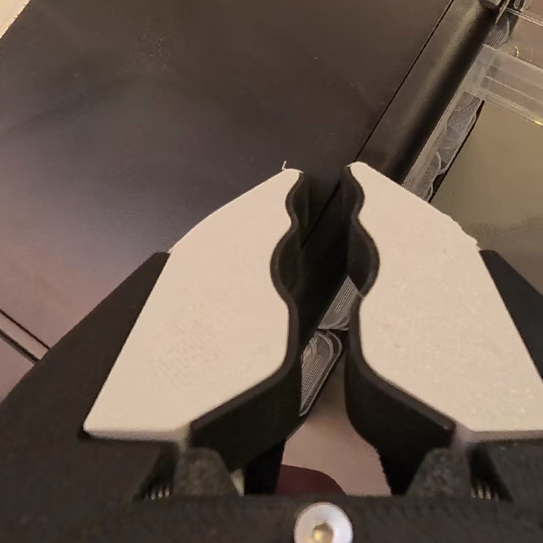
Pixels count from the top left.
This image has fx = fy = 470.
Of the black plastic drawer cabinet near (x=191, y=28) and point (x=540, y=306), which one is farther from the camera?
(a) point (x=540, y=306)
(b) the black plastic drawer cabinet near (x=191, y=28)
b
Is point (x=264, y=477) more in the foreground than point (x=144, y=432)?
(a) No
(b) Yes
a
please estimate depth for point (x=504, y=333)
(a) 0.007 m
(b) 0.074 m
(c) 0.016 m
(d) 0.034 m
b
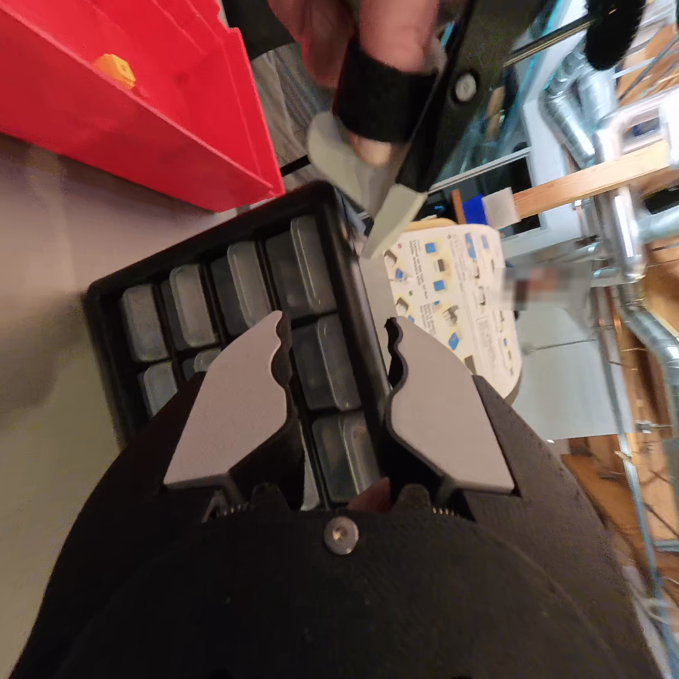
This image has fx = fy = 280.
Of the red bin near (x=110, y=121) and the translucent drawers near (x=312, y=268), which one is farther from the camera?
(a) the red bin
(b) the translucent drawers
a
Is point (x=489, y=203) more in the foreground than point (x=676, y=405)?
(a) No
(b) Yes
b
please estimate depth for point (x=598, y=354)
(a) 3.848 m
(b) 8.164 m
a
